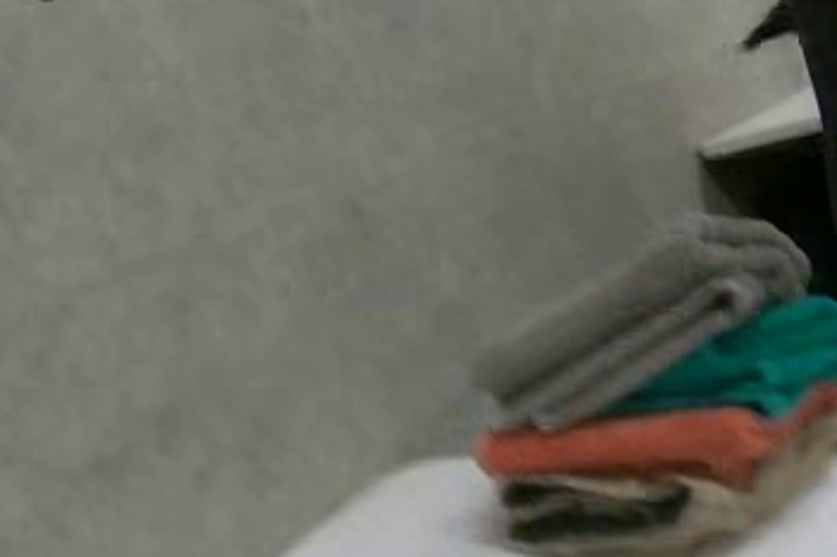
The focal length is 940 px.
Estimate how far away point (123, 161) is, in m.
0.829
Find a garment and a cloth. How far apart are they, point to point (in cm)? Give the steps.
Garment: pixel (807, 340), depth ≈ 61.5 cm
Cloth: pixel (706, 278), depth ≈ 59.3 cm
Gap in the image plane ≈ 8.5 cm
Depth gap = 61.5 − 59.3 = 2.2 cm
Straight-line distance = √(gap in the image plane² + depth gap²) = √(8.5² + 2.2²) = 8.8 cm
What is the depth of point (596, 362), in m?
0.633
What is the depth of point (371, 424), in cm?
98.9
